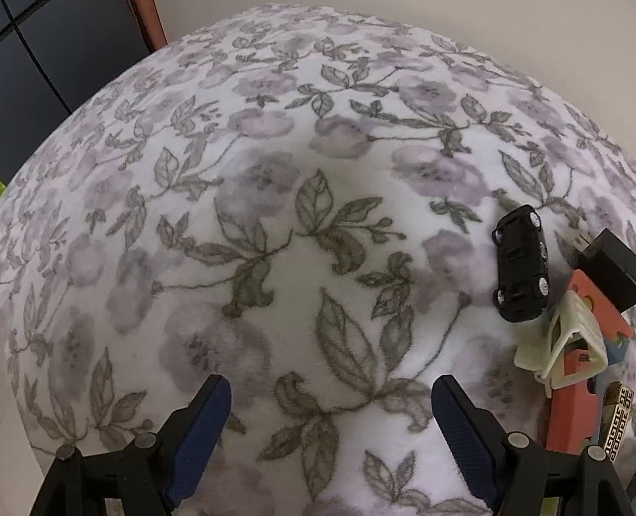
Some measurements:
- distance from camera to the surface at (170, 276): 19 cm
- distance from camera to the surface at (474, 367): 14 cm
- distance from camera to the surface at (534, 153): 22 cm
- distance from camera to the surface at (208, 332): 17 cm
- distance from camera to the surface at (220, 491): 12 cm
- distance from camera to the surface at (490, 479): 5 cm
- the surface at (337, 293) depth (from camera): 17 cm
